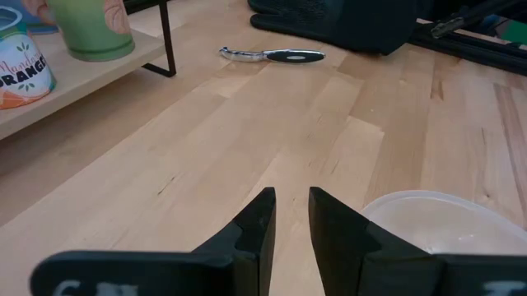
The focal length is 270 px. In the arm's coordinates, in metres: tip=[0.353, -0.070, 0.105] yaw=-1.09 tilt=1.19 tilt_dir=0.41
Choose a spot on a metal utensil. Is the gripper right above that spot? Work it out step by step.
Metal utensil: pixel (284, 56)
Going straight down, the gripper lands at: (255, 293)
Error right in the picture ≈ 0.031 m
Error up in the picture ≈ 0.327 m
Picture right, in the arm's axes = (cos(yaw), sin(yaw)) = (cos(-1.09), sin(-1.09)) = (0.462, -0.887)
Picture up, in the arm's axes = (-sin(yaw), cos(yaw)) = (0.887, 0.462)
Move = error right × picture right + error up × picture up = 0.031 × (0.462, -0.887) + 0.327 × (0.887, 0.462) = (0.304, 0.124) m
Goal = tip + move = (0.353, -0.070) + (0.304, 0.124) = (0.657, 0.054) m
Length of the move = √(0.304² + 0.124²) = 0.328 m
Lined up (within 0.02 m)? 0.328 ≥ 0.02, so no
